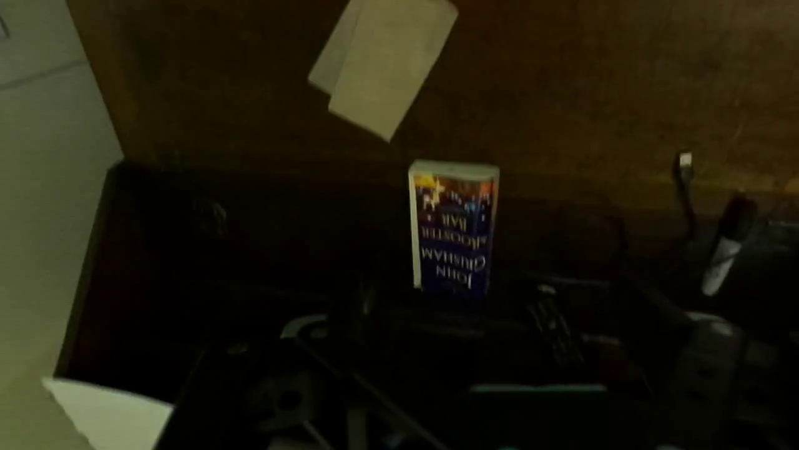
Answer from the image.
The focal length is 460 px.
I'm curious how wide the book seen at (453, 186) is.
~10.4 cm.
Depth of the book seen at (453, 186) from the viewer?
~54.7 cm.
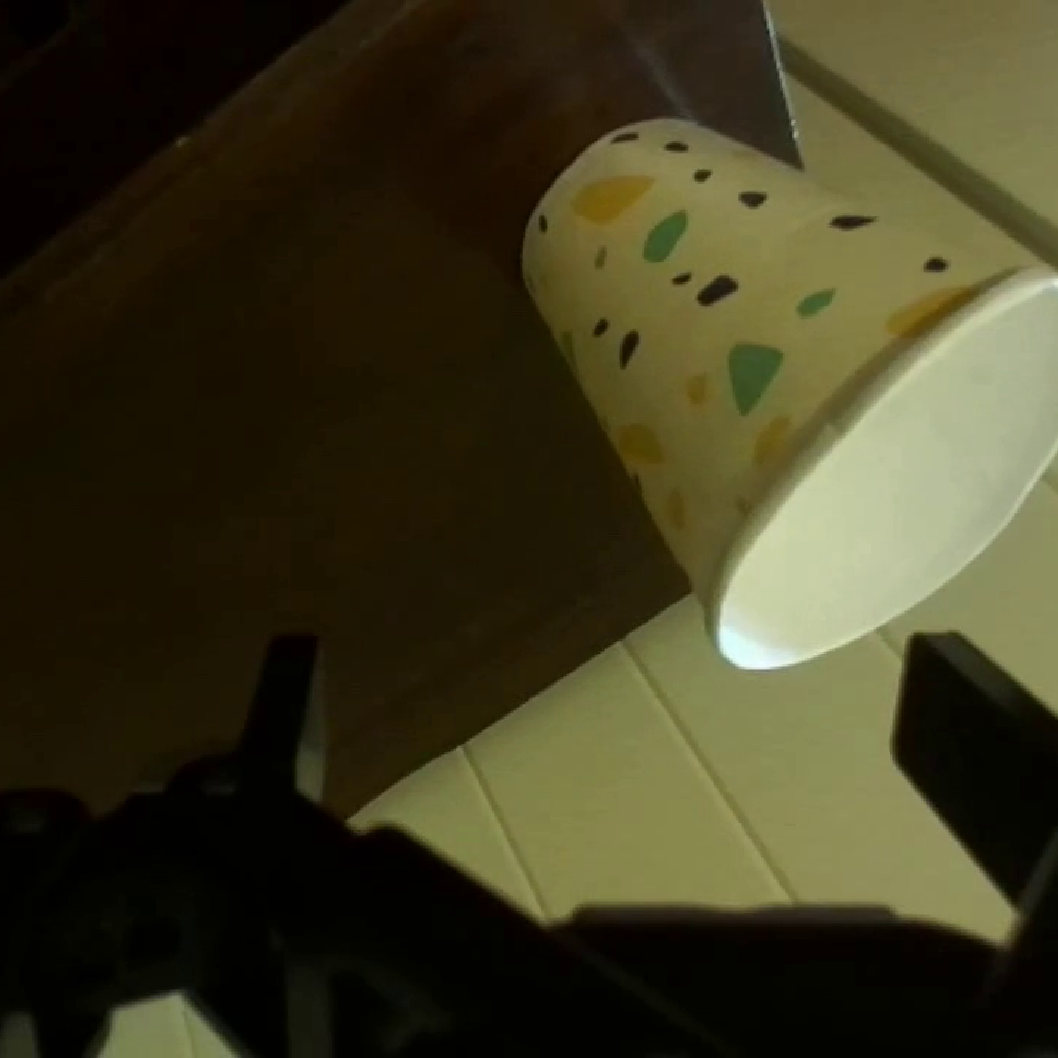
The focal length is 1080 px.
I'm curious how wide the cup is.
~8.0 cm.
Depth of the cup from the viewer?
~19.9 cm.
